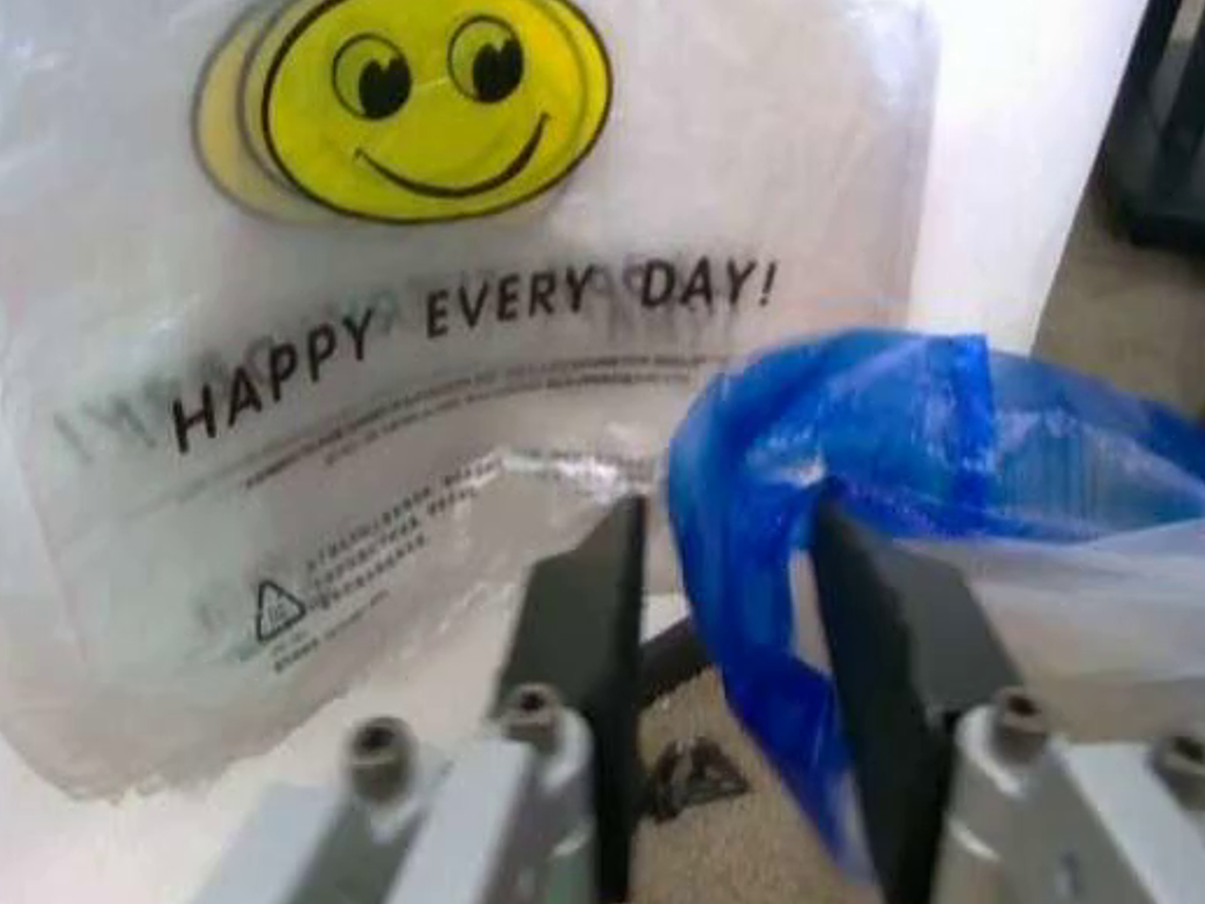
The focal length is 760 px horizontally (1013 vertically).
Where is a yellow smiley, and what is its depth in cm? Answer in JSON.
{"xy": [376, 106], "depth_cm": 23.7}
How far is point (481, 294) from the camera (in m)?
0.281
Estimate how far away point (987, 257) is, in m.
0.540
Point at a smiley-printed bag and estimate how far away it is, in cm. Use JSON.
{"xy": [325, 292], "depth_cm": 26.0}
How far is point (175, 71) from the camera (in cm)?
20.6
